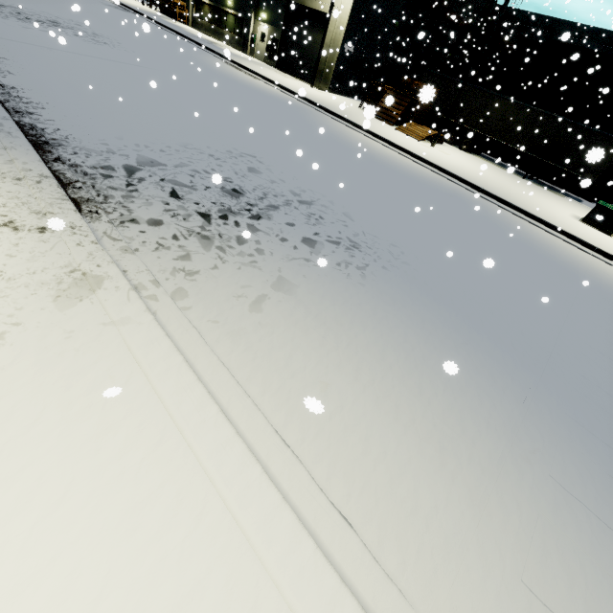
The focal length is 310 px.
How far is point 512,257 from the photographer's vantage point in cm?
902

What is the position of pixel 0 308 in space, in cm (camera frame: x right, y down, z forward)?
(-288, 2, 288)

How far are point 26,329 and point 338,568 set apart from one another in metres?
3.37

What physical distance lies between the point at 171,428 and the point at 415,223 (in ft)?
26.8

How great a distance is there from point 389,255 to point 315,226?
5.70 ft

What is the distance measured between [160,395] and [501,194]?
53.9 feet

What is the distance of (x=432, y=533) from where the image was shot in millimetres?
2777

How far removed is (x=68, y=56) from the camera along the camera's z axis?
11219 mm

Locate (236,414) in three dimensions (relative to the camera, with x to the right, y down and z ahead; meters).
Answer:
(-0.69, 1.05, 2.98)

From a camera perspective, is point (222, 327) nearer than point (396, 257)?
Yes

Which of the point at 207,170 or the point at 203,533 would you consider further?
the point at 207,170

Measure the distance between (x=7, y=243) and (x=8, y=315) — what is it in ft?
3.89

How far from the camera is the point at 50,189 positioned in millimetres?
4426

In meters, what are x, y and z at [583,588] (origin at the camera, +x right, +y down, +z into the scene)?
(2.54, 2.58, 2.80)

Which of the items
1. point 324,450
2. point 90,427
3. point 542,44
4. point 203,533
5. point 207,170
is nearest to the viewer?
point 203,533

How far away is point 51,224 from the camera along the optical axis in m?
3.70

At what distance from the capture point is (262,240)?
5.65 metres

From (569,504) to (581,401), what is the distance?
7.07 ft

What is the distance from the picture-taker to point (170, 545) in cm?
201

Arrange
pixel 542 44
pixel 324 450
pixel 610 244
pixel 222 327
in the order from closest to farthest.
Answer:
pixel 324 450, pixel 222 327, pixel 610 244, pixel 542 44

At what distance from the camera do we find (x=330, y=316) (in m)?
4.62

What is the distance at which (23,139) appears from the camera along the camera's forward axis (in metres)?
5.26

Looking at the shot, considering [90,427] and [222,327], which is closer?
[90,427]
